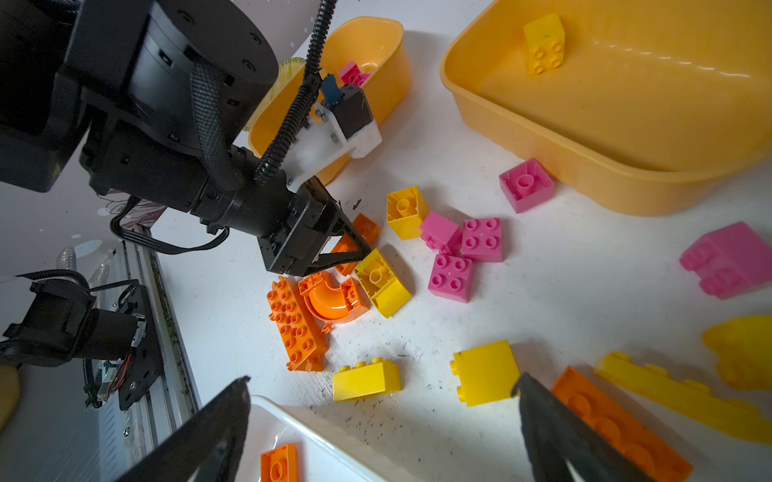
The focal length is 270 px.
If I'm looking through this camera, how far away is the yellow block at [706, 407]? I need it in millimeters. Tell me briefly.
I'd say 134 mm.

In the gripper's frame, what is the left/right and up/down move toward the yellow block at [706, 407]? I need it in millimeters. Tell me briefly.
Move the gripper 161 mm right and 44 mm down.

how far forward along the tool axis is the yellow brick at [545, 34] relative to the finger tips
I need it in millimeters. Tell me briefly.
About 264 mm, forward only.

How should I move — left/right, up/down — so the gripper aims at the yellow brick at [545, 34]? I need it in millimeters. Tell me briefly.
165 mm right and 135 mm up, roughly.

